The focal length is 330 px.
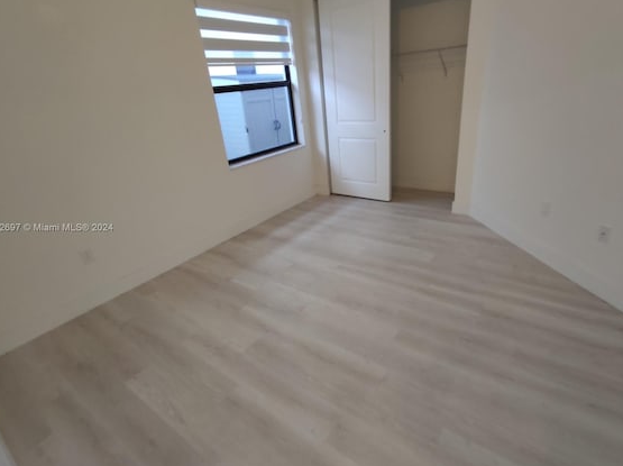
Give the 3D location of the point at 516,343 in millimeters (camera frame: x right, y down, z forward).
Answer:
(1106, 590, 1726)

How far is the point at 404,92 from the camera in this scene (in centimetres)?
402

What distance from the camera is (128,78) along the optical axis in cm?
234

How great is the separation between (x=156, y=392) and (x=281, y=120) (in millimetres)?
3058

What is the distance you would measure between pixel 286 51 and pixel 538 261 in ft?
10.3

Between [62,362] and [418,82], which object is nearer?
[62,362]

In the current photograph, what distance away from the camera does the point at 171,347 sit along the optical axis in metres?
1.98

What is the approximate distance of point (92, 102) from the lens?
7.23 feet

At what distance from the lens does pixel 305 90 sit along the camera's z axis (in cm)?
384

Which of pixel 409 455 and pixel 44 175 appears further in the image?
pixel 44 175

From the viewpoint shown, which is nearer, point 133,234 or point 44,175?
point 44,175

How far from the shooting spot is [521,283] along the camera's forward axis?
2.21m

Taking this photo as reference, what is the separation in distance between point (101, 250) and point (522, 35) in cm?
342

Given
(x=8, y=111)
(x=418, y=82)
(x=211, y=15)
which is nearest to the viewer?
(x=8, y=111)

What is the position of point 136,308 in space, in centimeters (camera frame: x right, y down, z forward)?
(-121, 52, 239)

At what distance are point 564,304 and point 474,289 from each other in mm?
510

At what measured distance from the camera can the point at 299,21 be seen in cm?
358

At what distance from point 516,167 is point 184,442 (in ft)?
9.34

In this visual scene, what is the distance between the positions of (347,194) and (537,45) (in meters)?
2.42

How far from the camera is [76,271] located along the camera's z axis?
7.64 feet

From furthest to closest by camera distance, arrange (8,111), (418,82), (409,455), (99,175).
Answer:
1. (418,82)
2. (99,175)
3. (8,111)
4. (409,455)

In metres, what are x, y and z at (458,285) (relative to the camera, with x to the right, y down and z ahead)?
(1.03, 0.37, 2.25)

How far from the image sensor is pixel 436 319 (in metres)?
1.96
